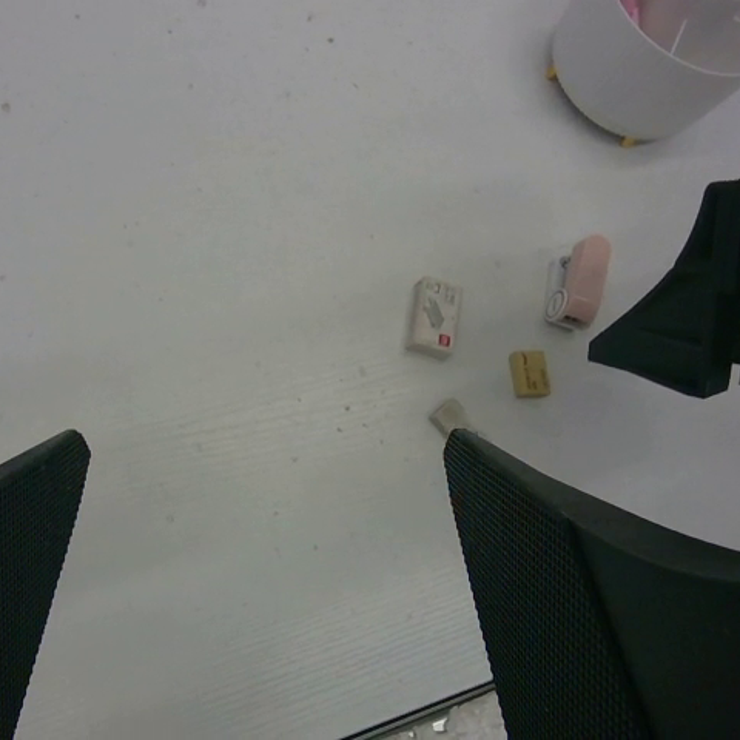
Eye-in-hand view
What's the spacing between the jaw tips and the small block @ 531,378, in cm? No need to be exact. Answer: ~33 cm
sideways offset the white eraser @ 438,299 vs gripper
(Unit: cm) No need to be exact. Answer: Right 11 cm
In the approach direction, what's the distance between the fingertips and the white eraser @ 438,299, in cm? No need to be exact. Answer: ~24 cm
